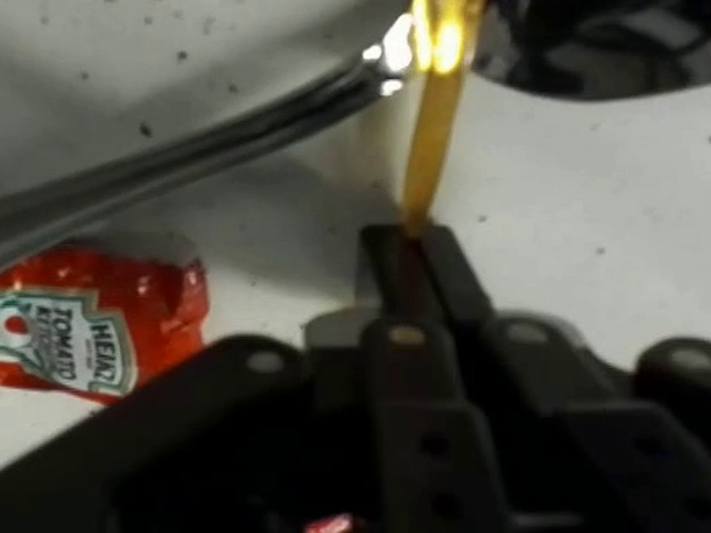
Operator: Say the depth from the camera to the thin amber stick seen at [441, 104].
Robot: 152 millimetres
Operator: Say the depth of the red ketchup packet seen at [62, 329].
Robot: 180 millimetres
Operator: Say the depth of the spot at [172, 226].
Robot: 175 millimetres
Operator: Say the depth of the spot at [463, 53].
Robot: 139 millimetres
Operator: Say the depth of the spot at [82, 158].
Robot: 165 millimetres
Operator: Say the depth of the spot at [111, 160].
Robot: 165 millimetres
